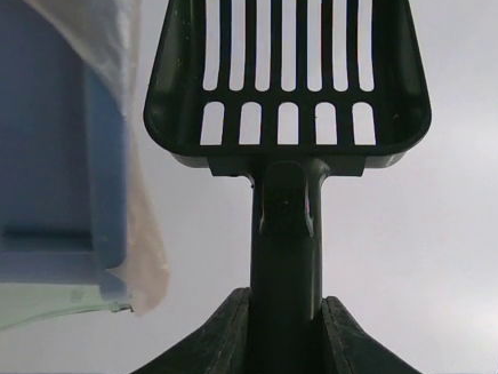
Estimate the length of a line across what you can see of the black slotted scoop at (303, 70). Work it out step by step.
Physical size ≈ 9.7 cm
Edges: (153, 70), (422, 70)
Apparent size = 422 − 153 = 269 px
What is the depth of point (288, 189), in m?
0.136
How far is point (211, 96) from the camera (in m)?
0.187
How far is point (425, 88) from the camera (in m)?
0.158
